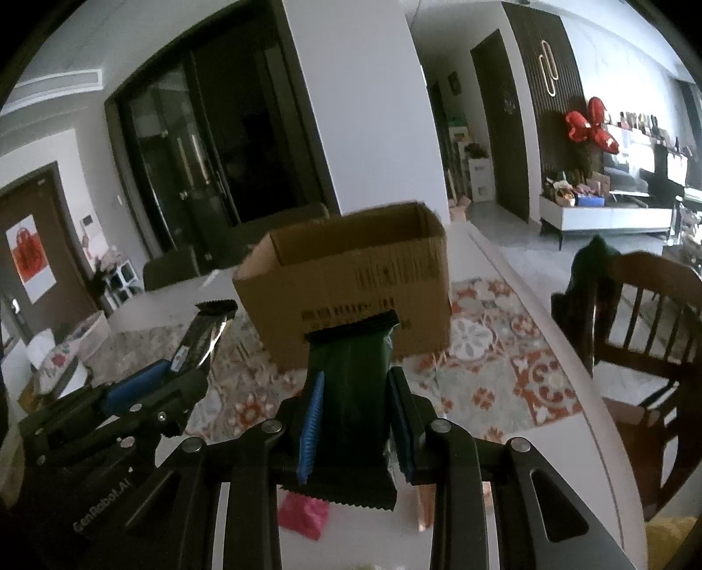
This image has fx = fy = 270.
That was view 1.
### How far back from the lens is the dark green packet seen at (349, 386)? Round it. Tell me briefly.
I'd say 0.11 metres.

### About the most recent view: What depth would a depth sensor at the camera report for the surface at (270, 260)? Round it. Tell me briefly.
I'd estimate 0.38 metres.

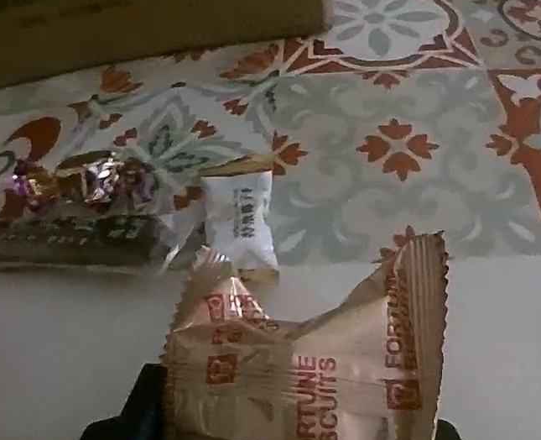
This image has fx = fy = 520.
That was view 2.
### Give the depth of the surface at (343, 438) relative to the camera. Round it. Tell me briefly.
0.08 metres.

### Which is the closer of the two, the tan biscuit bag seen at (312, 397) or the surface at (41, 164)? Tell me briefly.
The tan biscuit bag seen at (312, 397), it seems.

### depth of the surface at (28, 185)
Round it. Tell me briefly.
Looks like 0.18 metres.

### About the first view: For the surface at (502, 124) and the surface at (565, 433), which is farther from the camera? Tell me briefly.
It's the surface at (502, 124).

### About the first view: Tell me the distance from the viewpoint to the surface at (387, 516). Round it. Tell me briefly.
I'd say 0.17 metres.

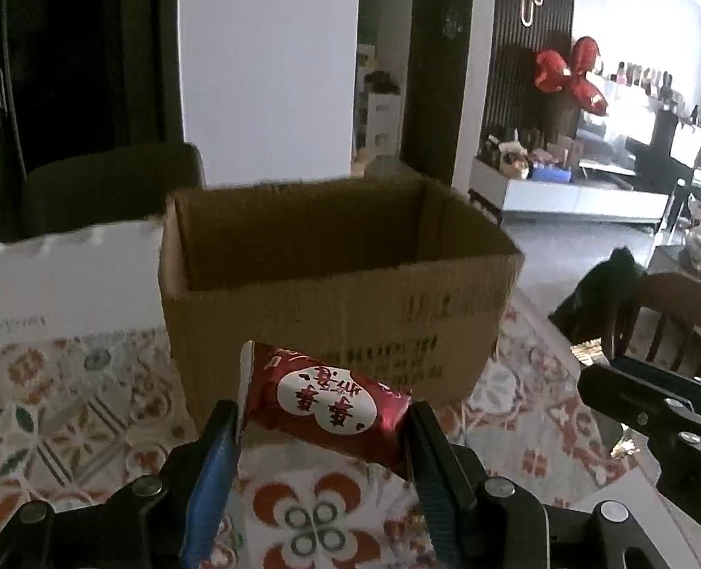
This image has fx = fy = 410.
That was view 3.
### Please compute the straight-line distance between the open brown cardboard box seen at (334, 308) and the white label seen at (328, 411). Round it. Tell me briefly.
It comes to 0.12 metres.

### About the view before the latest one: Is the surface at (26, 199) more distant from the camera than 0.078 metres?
yes

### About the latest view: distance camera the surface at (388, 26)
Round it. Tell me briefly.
Close to 3.29 metres.

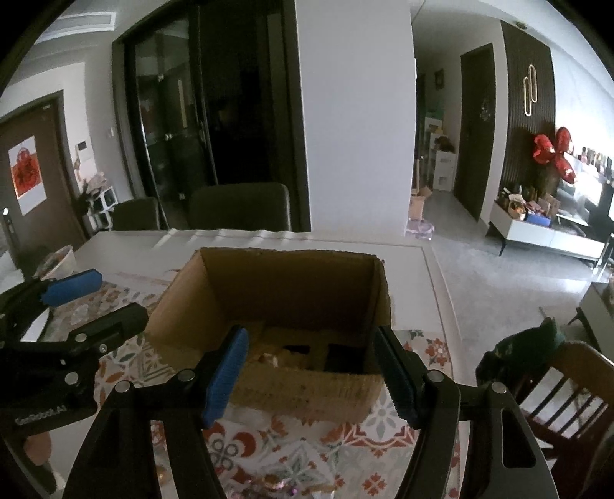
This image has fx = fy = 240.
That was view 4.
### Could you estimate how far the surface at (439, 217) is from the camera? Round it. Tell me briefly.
Roughly 2.27 metres from the viewpoint.

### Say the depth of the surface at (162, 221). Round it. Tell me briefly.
Depth: 1.73 metres.

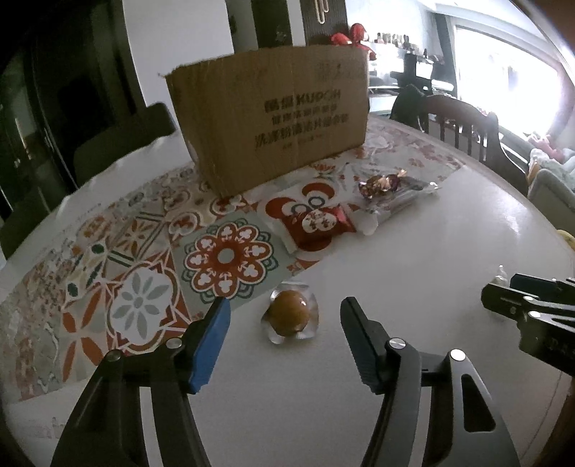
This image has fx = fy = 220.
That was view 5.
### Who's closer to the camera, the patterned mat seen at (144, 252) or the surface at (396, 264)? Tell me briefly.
The closer one is the surface at (396, 264).

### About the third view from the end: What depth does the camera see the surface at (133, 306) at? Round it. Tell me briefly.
Roughly 0.41 metres.

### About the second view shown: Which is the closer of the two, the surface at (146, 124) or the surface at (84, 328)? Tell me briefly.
The surface at (84, 328) is closest.

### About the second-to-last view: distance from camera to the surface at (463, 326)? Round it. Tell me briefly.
Looks like 1.16 metres.

